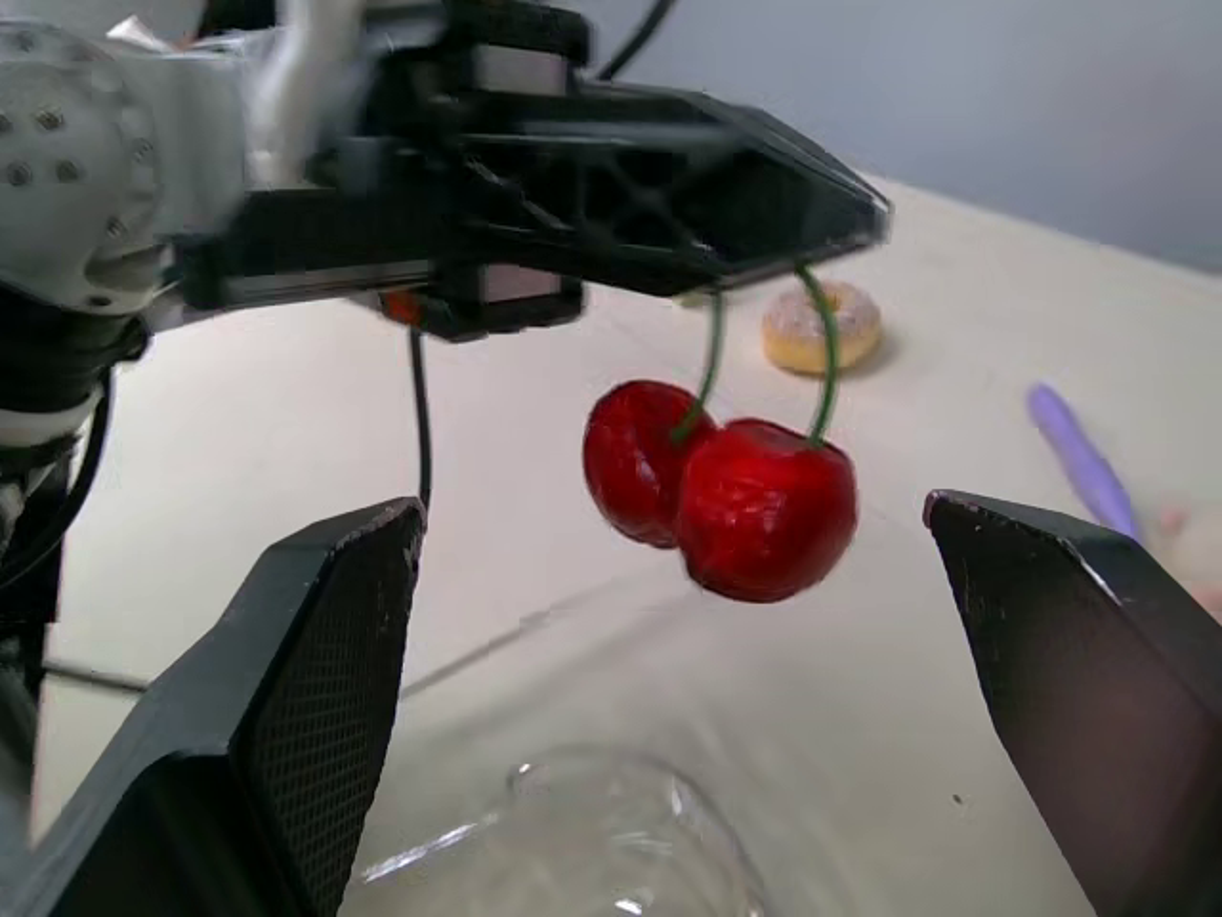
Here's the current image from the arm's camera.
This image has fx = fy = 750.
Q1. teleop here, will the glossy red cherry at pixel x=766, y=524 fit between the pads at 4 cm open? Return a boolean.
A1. true

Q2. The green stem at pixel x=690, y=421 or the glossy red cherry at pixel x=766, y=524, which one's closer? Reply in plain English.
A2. The nearer one is the glossy red cherry.

